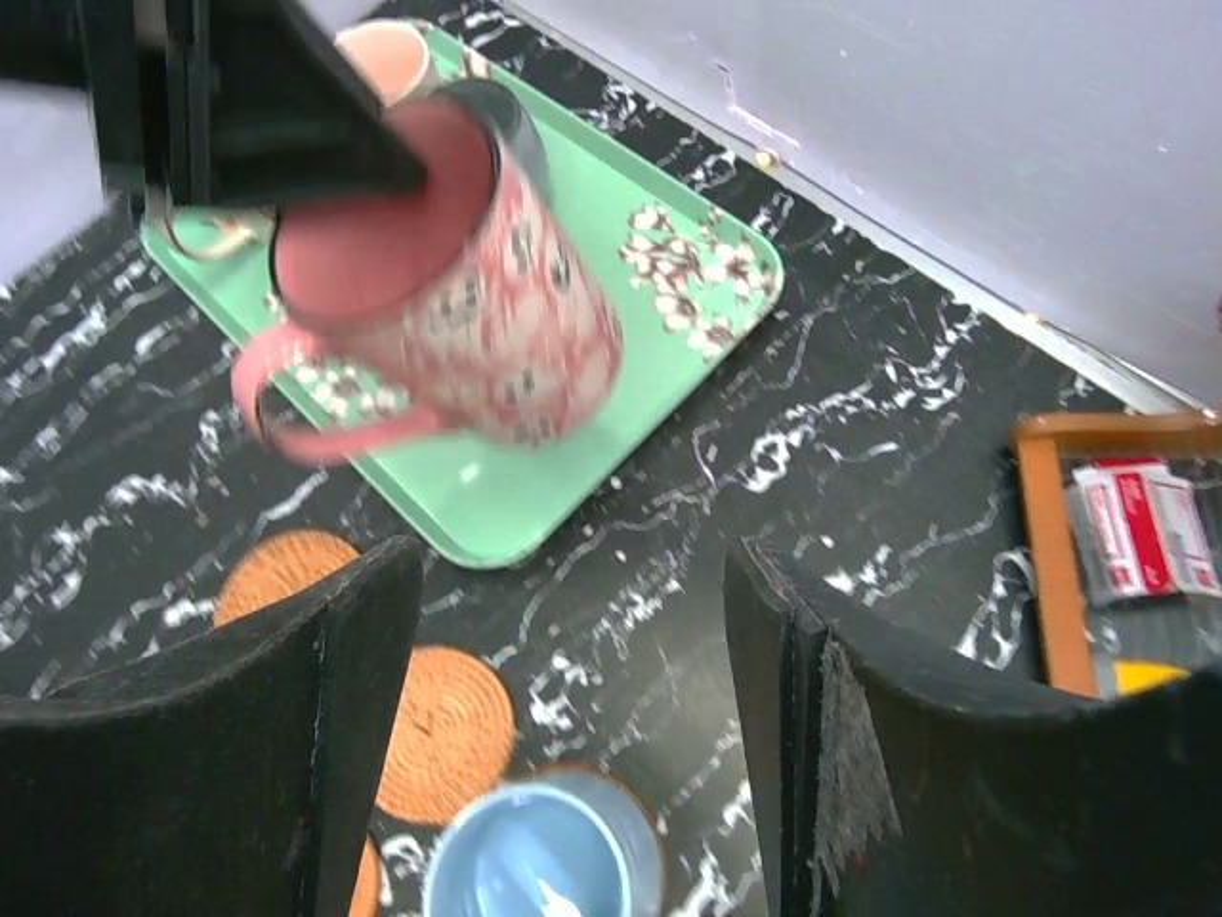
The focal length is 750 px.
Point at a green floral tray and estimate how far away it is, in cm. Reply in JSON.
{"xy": [690, 276], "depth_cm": 53.5}
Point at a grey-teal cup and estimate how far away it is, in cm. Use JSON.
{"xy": [558, 845], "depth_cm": 39.2}
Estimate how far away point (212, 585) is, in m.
0.492
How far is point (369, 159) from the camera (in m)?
0.250
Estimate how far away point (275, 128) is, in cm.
22.2
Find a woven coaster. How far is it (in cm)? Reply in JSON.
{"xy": [451, 740], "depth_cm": 43.2}
